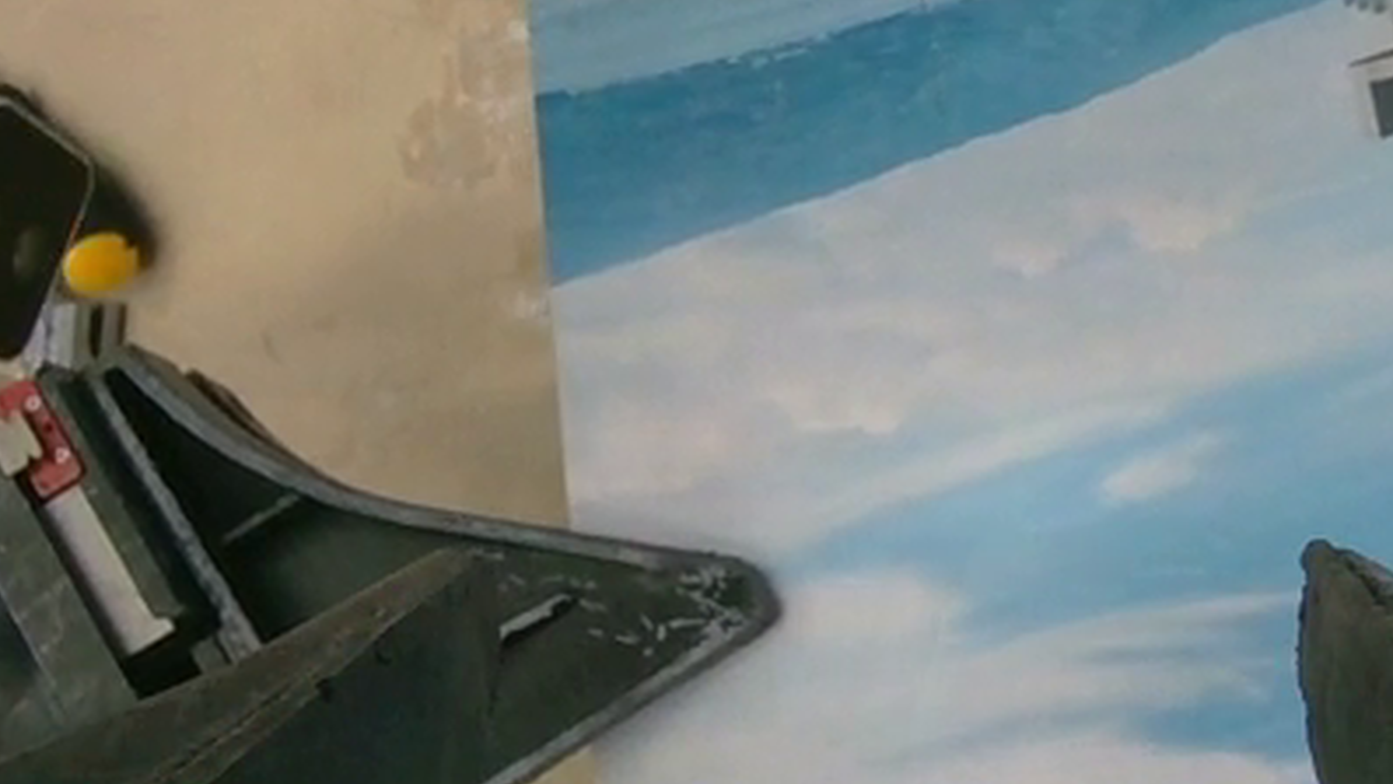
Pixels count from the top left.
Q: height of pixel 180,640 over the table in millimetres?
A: 122 millimeters
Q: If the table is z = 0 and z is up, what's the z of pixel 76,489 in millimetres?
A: 131 millimeters
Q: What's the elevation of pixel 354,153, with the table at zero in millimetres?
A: 0 millimeters
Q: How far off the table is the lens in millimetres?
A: 257 millimeters
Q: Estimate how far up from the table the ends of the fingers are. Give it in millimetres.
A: 136 millimeters
